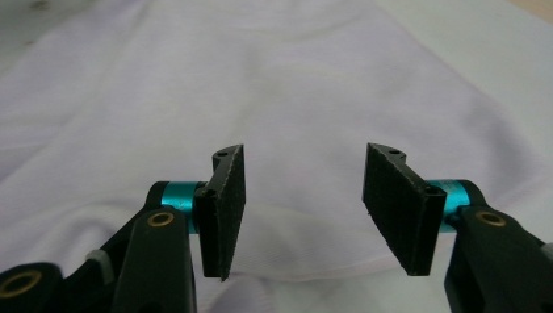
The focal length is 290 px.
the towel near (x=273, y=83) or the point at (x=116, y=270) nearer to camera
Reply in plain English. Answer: In the depth comparison of the towel near (x=273, y=83) and the point at (x=116, y=270), the closer one is the point at (x=116, y=270).
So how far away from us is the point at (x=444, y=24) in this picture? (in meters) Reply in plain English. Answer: The z-distance from the camera to the point at (x=444, y=24) is 0.237 meters.
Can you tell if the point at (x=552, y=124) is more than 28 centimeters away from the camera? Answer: No.
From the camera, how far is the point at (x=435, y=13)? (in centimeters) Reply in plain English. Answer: The camera sees the point at (x=435, y=13) at a depth of 24.3 centimeters.
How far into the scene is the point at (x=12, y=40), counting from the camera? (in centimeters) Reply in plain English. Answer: The camera sees the point at (x=12, y=40) at a depth of 27.2 centimeters.
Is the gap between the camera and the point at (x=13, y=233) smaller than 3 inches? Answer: No.
